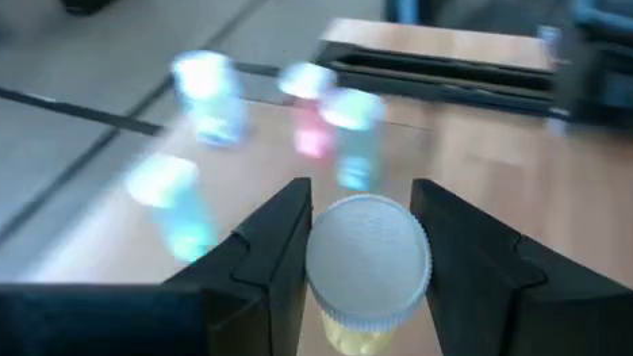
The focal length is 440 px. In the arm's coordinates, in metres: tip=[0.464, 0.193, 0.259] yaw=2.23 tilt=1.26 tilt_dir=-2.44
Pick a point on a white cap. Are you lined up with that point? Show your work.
White cap: pixel (367, 256)
Spot straight below the gripper: below the picture
Gap right in the picture ≈ -0.001 m
Gap up in the picture ≈ -0.022 m, ignoring height (the point only appears above the landing spot because of the viewpoint)
Picture right, in the arm's axes = (cos(yaw), sin(yaw)) = (cos(2.23), sin(2.23)) = (-0.612, 0.790)
Picture up, in the arm's axes = (-sin(yaw), cos(yaw)) = (-0.790, -0.612)
Move = gap right · picture right + gap up · picture up = -0.001 · (-0.612, 0.790) + (-0.022) · (-0.790, -0.612) = (0.018, 0.013) m
Goal = tip + move = (0.464, 0.193) + (0.018, 0.013) = (0.482, 0.206) m
Length of the move = √(0.018² + 0.013²) = 0.022 m
Lined up (within 0.02 m)? 0.022 ≥ 0.02, so no
